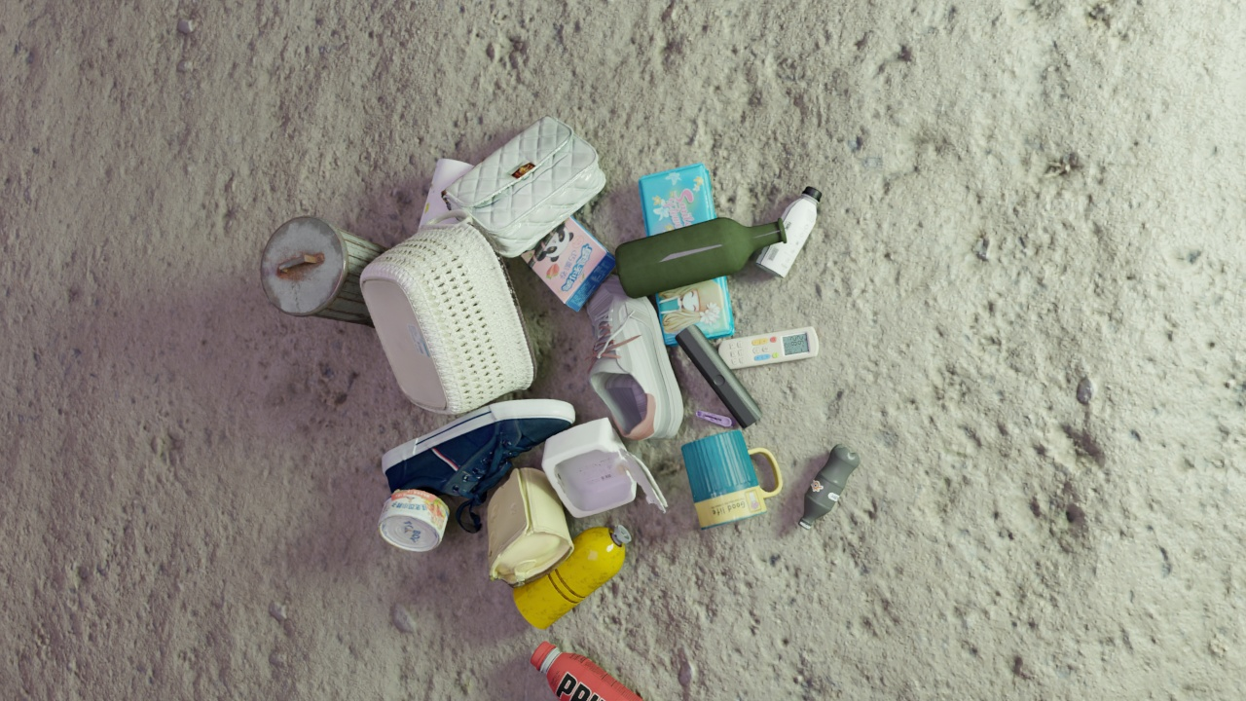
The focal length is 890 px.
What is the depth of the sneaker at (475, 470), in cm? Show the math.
Edge pixels: (391, 492), (572, 408)
Actual size parallel to the image plane ≈ 26.7 cm
Apparent size = √((572 − 391)² + (492 − 408)²) = 200 px
Distance from the camera = focal length × actual size ÷ apparent size = 890 × 26.7 ÷ 200 = 118.8 cm
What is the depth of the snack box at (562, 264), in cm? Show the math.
Edge pixels: (547, 235), (597, 288)
Actual size parallel to the image plane ≈ 9.8 cm
Apparent size = √((597 − 547)² + (288 − 235)²) = 73 px
Distance from the camera = focal length × actual size ÷ apparent size = 890 × 9.8 ÷ 73 = 119.5 cm
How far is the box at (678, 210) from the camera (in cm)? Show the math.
Edge pixels: (680, 167), (709, 339)
Actual size parallel to the image plane ≈ 22.7 cm
Apparent size = √((709 − 680)² + (339 − 167)²) = 174 px
Distance from the camera = focal length × actual size ÷ apparent size = 890 × 22.7 ÷ 174 = 116.1 cm
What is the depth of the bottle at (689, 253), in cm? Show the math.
Edge pixels: (617, 275), (785, 230)
Actual size parallel to the image plane ≈ 21.4 cm
Apparent size = √((785 − 617)² + (275 − 230)²) = 174 px
Distance from the camera = focal length × actual size ÷ apparent size = 890 × 21.4 ÷ 174 = 109.5 cm
